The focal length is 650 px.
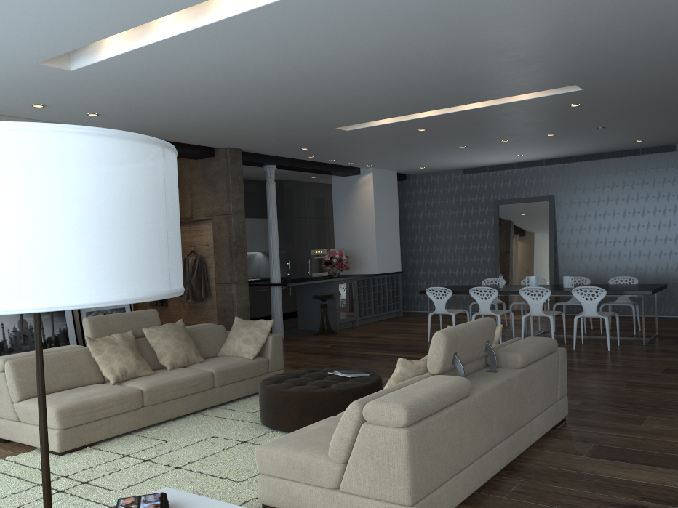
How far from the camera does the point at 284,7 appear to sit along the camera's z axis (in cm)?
411

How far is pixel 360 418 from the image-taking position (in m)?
3.19

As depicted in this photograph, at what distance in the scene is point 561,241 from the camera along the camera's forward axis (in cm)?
1224

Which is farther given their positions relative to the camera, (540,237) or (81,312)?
(540,237)

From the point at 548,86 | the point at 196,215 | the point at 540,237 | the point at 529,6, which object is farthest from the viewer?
the point at 540,237

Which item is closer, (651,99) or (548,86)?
(548,86)

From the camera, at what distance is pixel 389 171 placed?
42.7 feet

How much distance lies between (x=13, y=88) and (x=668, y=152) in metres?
10.1

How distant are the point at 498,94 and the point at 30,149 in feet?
20.1

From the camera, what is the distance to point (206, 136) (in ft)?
27.8

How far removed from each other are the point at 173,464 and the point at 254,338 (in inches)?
89.9

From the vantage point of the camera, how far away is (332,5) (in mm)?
4104

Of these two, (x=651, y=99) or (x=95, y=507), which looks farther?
(x=651, y=99)

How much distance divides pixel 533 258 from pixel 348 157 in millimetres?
4265

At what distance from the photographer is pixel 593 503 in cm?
349

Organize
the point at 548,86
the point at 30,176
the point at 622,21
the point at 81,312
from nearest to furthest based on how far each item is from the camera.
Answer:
1. the point at 30,176
2. the point at 622,21
3. the point at 548,86
4. the point at 81,312

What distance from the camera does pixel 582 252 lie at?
12.0 meters

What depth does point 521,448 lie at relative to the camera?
4208mm

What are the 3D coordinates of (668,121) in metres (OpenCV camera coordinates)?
(4.50, -1.82, 8.79)

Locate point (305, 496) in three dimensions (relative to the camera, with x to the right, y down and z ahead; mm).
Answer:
(-179, 1284, 3394)

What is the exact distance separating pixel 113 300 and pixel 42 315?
623 cm

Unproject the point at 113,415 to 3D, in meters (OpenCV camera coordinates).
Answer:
(-1.78, 1.28, 5.12)

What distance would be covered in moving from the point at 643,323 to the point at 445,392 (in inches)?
241
